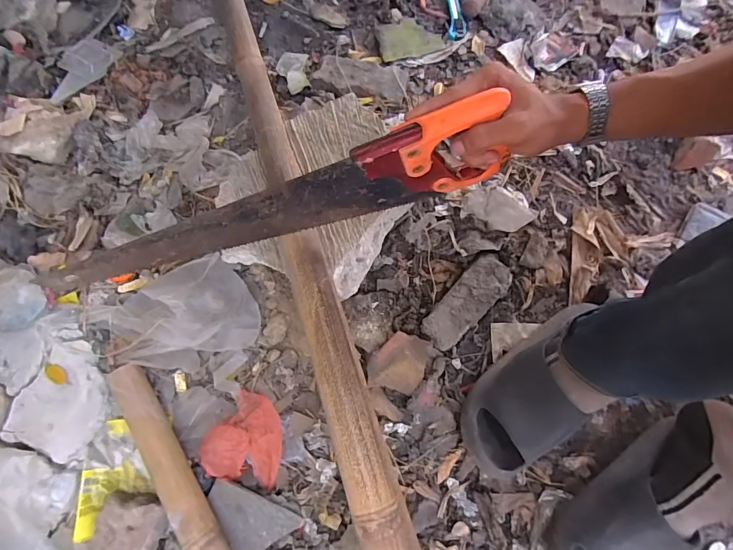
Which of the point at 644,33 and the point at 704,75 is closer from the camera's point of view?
the point at 704,75

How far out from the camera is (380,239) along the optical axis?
0.582m

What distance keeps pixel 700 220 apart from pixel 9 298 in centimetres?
103.8

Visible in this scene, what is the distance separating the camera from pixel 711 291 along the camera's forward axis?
9.69 inches

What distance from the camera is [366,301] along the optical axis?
590 mm

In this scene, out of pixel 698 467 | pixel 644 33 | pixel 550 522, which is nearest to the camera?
pixel 698 467

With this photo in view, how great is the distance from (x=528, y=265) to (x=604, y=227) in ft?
0.447

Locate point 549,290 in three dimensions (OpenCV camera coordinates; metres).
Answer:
(0.273, 0.023, 0.591)

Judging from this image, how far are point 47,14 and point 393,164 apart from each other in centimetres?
79.1

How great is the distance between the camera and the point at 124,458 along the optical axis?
55.8cm

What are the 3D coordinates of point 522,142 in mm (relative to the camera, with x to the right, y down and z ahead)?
(140, -118, 354)

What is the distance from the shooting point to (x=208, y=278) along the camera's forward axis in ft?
1.949

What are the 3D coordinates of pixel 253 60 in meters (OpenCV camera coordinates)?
(-0.169, -0.322, 0.594)

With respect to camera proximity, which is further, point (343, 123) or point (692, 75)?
point (343, 123)

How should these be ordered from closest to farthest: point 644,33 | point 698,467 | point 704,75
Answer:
point 704,75
point 698,467
point 644,33

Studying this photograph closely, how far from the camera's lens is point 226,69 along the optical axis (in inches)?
28.07

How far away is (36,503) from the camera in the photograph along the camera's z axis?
507 millimetres

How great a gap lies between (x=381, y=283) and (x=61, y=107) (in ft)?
2.108

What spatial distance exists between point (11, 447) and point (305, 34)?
77.9cm

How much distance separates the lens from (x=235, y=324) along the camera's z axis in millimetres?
573

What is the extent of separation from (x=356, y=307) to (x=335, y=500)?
269 millimetres

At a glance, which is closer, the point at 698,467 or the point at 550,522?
the point at 698,467

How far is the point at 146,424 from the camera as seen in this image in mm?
532
